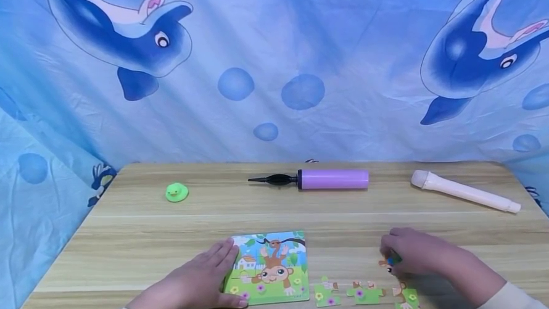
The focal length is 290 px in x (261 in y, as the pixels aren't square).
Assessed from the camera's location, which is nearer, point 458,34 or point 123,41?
point 458,34

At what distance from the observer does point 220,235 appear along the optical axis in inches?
23.39

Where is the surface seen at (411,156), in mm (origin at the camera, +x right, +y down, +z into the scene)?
(354, 6, 702)

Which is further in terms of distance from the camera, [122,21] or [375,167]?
[375,167]

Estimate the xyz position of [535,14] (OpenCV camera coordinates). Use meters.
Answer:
(0.414, -0.250, 0.418)

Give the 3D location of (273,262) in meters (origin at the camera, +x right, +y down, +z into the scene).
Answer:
(-0.002, 0.225, 0.532)

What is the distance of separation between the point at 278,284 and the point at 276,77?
428 mm

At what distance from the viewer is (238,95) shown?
0.60 metres

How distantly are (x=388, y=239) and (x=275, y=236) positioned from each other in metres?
0.22

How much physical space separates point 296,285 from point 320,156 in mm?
365

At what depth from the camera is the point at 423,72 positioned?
496 millimetres

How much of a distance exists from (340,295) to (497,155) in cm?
56.7

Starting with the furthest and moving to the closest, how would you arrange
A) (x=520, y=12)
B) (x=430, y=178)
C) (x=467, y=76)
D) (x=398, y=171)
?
(x=398, y=171) > (x=430, y=178) > (x=467, y=76) > (x=520, y=12)

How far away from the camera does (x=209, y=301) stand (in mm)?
432

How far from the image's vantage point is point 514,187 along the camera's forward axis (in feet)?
2.01

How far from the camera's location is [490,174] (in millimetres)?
662

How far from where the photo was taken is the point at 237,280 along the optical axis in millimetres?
512

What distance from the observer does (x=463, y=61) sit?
1.570 feet

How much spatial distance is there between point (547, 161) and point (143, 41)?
0.84 metres

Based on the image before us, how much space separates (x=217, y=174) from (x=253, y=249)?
0.844 feet

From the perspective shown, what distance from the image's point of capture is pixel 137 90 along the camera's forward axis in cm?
62.7

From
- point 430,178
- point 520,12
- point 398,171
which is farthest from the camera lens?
point 398,171

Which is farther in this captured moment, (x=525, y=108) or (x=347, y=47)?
(x=525, y=108)
